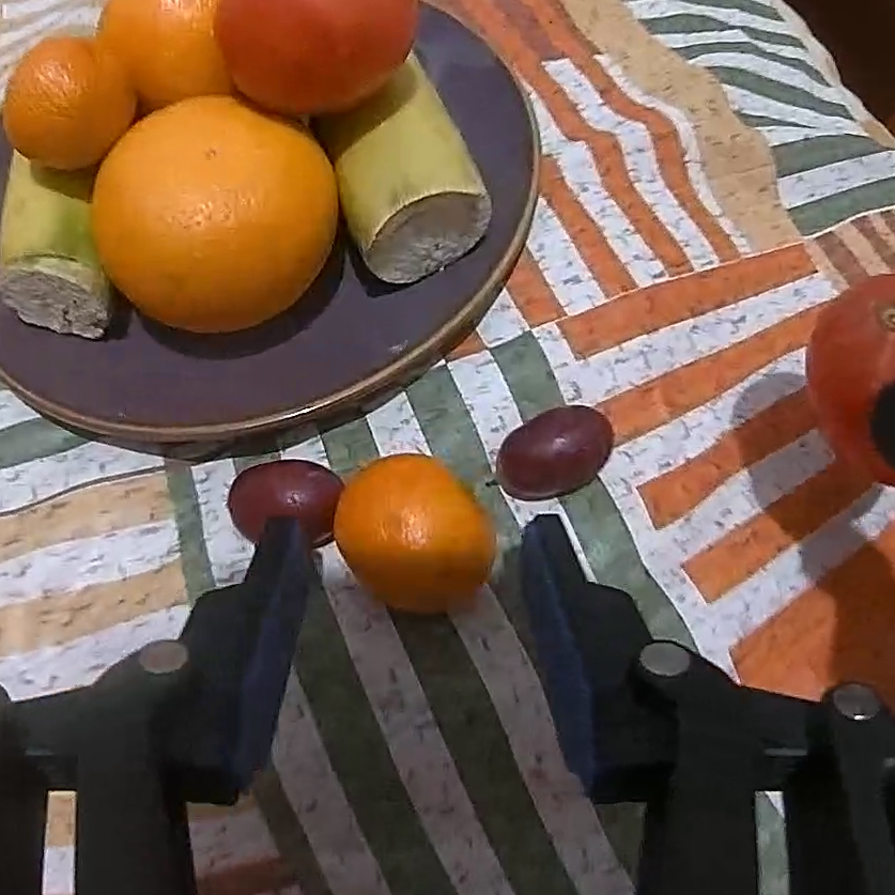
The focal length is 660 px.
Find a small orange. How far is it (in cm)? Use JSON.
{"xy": [413, 534], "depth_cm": 12.3}
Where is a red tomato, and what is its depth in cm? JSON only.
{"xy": [888, 326], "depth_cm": 10.5}
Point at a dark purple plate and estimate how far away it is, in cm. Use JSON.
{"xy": [145, 384], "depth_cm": 15.9}
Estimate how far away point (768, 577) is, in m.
0.138
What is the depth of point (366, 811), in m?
0.115
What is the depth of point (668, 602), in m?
0.138
